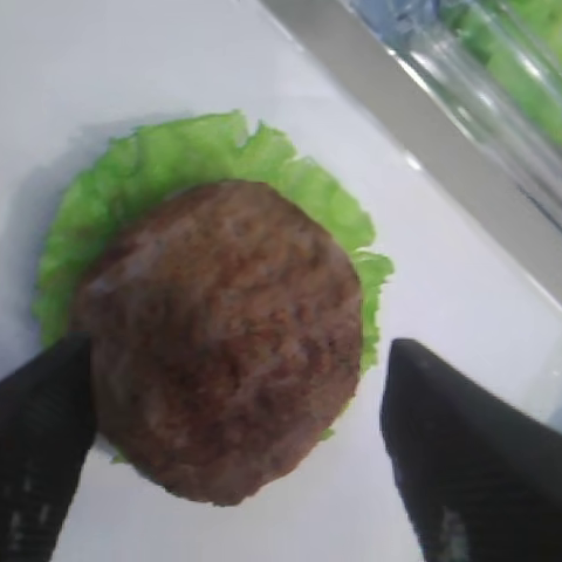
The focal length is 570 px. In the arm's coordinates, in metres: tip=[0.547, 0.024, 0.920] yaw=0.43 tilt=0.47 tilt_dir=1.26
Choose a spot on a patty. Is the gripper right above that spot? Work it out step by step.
Patty: pixel (218, 307)
Going straight down, the gripper lands at: (197, 350)
Offset right in the picture ~ 0.006 m
Offset up in the picture ~ 0.011 m
Picture right, in the arm's axes = (cos(yaw), sin(yaw)) = (cos(0.43), sin(0.43)) = (0.909, 0.417)
Picture up, in the arm's axes = (-sin(yaw), cos(yaw)) = (-0.417, 0.909)
Move = offset right * picture right + offset up * picture up = 0.006 * (0.909, 0.417) + 0.011 * (-0.417, 0.909) = (0.001, 0.013) m
Goal = tip + move = (0.547, 0.024) + (0.001, 0.013) = (0.548, 0.037) m
Distance to move = sqrt(0.001**2 + 0.013**2) = 0.013 m
Lined up (within 0.02 m)? 0.013 < 0.02, so yes
